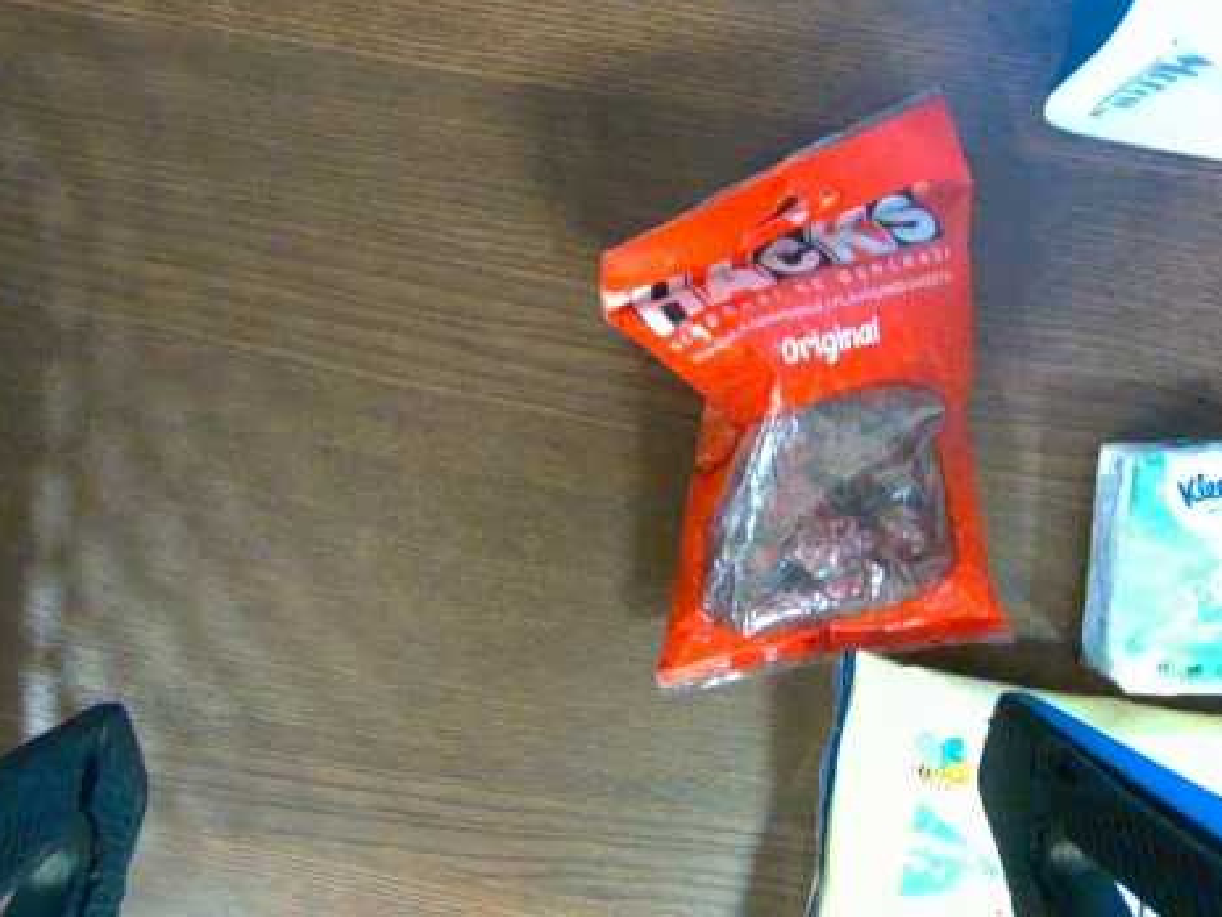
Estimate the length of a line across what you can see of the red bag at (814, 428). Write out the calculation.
True span: about 14.1 cm
Edges: (775, 167), (847, 646)
Span in pixels = sqrt((847 - 775)^2 + (646 - 167)^2) = 484 px
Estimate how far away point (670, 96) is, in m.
0.270
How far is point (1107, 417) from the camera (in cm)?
27.2
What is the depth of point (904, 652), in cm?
28.4
